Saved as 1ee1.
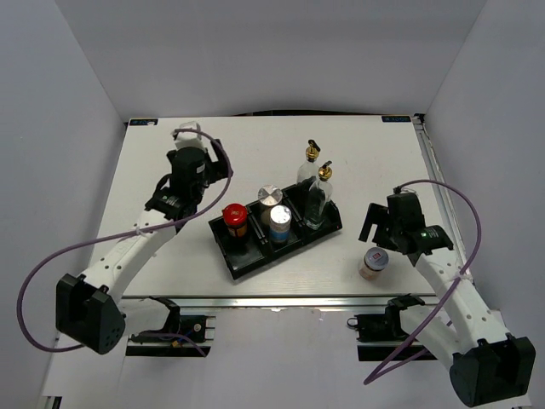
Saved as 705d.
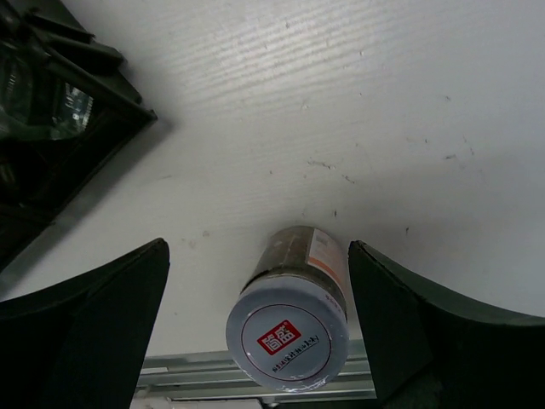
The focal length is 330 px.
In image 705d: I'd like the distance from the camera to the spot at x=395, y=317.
About 94mm
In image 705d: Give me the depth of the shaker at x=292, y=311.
About 156mm
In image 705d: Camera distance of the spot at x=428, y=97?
About 208mm
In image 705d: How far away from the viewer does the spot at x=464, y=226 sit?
About 225mm
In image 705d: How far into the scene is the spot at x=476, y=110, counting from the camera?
About 205mm
